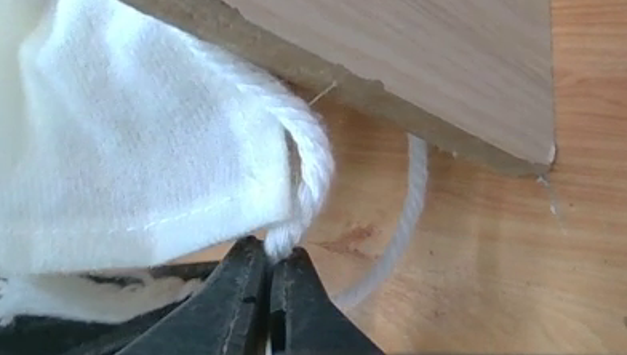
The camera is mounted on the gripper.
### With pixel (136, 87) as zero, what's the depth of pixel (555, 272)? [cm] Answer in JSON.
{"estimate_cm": 5.9}

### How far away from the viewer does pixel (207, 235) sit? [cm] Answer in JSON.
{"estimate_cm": 13.6}

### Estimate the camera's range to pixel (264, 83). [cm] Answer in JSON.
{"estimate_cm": 13.0}

